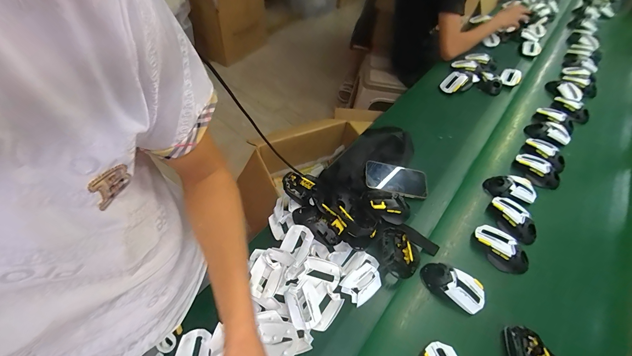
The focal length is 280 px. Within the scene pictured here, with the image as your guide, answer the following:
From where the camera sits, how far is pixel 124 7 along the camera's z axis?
0.616 ft

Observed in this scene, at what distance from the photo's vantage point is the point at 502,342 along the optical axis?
0.51 m

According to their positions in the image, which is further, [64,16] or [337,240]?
[337,240]

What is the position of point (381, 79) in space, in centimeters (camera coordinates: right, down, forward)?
(32.2, -48.9, 139.6)

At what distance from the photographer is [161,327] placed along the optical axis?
40.2cm

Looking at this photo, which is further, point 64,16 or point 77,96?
point 77,96

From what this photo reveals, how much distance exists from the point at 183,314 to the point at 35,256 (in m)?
0.28

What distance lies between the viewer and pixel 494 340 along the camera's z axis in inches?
20.29

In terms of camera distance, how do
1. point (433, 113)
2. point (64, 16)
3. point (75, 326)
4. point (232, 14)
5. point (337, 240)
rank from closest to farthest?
point (64, 16)
point (75, 326)
point (337, 240)
point (433, 113)
point (232, 14)

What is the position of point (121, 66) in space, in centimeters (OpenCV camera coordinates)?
(-13.9, -8.0, 20.1)

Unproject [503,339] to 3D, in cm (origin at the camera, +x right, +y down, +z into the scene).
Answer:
(34.1, 29.4, 51.3)

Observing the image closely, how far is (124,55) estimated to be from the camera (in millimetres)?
197

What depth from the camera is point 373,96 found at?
4.614 feet

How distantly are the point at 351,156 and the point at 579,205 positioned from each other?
1002mm

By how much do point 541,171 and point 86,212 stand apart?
928 mm

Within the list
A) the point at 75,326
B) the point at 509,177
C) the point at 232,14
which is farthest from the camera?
the point at 232,14

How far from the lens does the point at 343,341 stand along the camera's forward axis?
504 millimetres

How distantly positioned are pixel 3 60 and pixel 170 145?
147 mm

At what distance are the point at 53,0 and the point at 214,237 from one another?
0.873ft

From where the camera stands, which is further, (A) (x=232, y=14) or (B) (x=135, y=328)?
(A) (x=232, y=14)

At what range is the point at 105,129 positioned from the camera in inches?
8.43

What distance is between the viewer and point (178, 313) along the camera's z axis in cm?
42.9

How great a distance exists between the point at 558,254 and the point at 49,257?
55.58 inches
